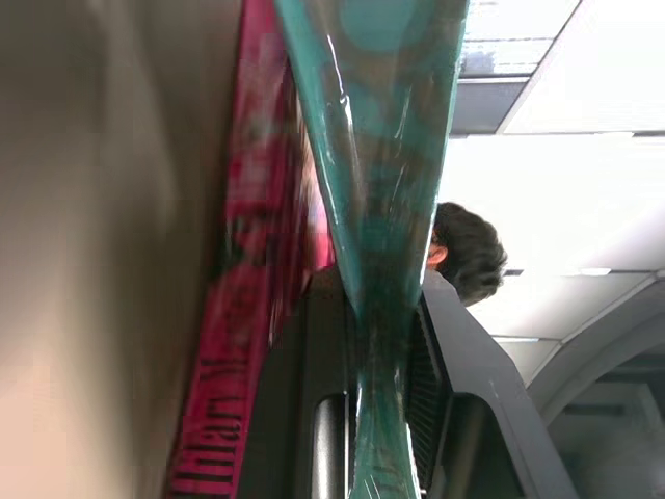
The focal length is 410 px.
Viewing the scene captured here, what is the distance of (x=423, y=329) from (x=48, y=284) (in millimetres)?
67

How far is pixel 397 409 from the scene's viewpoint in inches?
3.12

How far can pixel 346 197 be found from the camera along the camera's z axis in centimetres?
6.9

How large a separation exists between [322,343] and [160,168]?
0.193 feet

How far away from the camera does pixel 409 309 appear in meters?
0.074

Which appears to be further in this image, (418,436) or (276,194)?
(276,194)

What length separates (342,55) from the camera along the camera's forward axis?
6.6 centimetres

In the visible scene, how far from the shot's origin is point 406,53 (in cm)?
6.5

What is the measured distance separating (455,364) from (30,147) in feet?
0.260

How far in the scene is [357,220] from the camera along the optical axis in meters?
0.070

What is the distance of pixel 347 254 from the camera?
7.1 cm

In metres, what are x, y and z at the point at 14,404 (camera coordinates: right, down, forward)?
(-0.054, 0.026, 0.067)

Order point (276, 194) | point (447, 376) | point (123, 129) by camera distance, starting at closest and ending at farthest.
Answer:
1. point (447, 376)
2. point (123, 129)
3. point (276, 194)

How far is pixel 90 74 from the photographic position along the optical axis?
3.16 inches

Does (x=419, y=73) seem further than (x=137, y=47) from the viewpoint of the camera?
No

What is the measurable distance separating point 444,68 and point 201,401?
88mm

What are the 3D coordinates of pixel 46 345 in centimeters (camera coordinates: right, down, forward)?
(-5.2, 1.7, 7.2)
